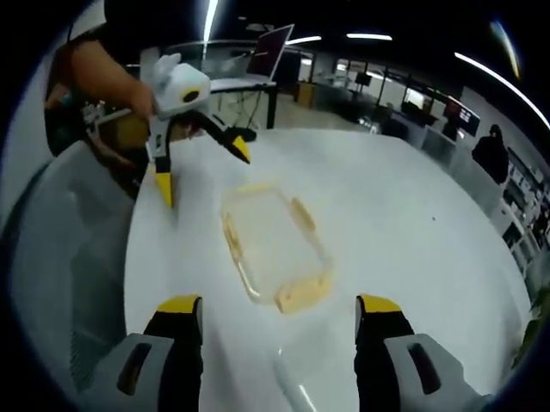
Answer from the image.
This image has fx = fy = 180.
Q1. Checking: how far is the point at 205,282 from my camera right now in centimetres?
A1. 18.3 centimetres

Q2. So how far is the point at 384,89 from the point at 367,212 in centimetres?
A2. 506.3 centimetres

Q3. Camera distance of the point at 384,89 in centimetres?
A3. 335.0 centimetres

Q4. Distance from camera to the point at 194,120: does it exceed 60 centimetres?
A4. no

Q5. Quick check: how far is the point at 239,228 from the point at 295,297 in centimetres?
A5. 12.0 centimetres

